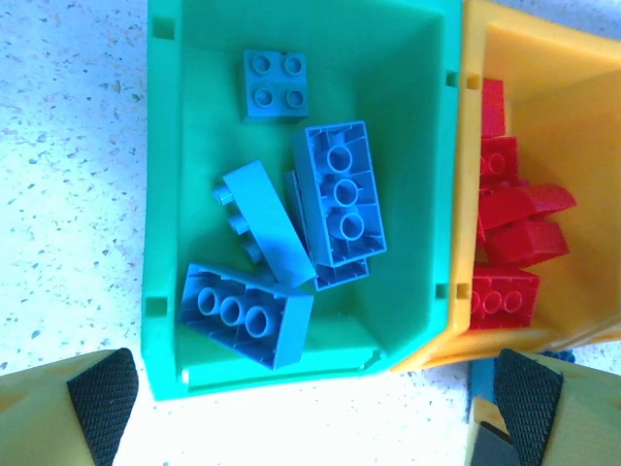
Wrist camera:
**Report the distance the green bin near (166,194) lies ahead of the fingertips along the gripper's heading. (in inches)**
1.8 inches

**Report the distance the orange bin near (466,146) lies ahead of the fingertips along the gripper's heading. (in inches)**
3.5 inches

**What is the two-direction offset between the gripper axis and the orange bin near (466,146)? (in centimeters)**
6.2 centimeters to the right / 3.4 centimeters up

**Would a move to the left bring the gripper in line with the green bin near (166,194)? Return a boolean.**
True

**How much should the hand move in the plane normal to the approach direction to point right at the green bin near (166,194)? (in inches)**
1.9 inches to the left / 1.1 inches up

